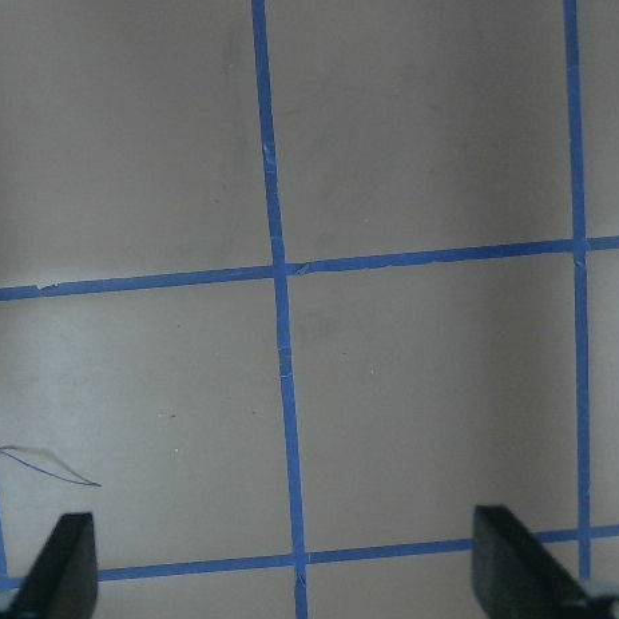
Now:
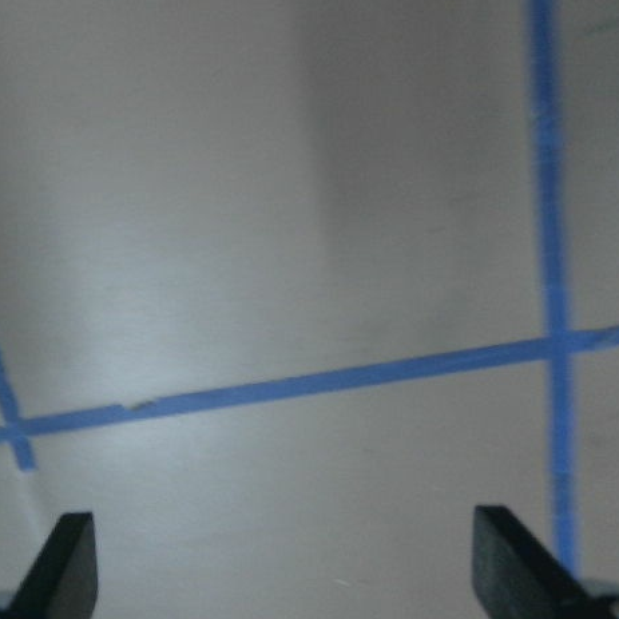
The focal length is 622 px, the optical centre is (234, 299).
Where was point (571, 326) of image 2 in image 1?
[285, 260]
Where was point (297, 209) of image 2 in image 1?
[147, 181]
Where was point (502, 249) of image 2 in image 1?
[250, 214]
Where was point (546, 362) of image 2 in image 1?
[272, 279]
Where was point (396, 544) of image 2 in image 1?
[190, 389]
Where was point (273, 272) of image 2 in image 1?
[131, 214]
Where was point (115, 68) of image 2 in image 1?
[60, 98]
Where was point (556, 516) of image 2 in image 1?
[281, 375]
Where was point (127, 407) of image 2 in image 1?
[39, 287]
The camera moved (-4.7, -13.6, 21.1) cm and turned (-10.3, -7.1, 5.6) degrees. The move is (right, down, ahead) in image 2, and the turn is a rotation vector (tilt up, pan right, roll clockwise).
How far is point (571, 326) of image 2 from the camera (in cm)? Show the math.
In image 1: (285, 260)
Lens distortion: small
Without the rotation = (285, 260) rotated by (10.3, 7.1, -5.6) degrees = (357, 134)
Parallax in x = 357 - 571 = -214 px
Pixels from centre = 357 - 234 = 123 px
Depth = (focal length * move right - pixels from centre * move ahead) / parallax = (622 * (-4.7) - 123 * 21.1) / (-214) = (-2923.4 - 2595.3) / (-214) = -5518.7 / (-214) = 25.8 cm
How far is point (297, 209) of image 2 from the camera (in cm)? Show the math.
In image 1: (147, 181)
Lens distortion: small
Without the rotation = (147, 181) rotated by (10.3, 7.1, -5.6) degrees = (205, 68)
Parallax in y = 68 - 209 = -141 px
Pixels from centre = 68 - 299 = -231 px
Depth = (focal length * move down - pixels from centre * move ahead) / parallax = (622 * (-13.6) - (-231) * 21.1) / (-141) = (-8459.2 - (-4874.1)) / (-141) = -3585.1 / (-141) = 25.4 cm
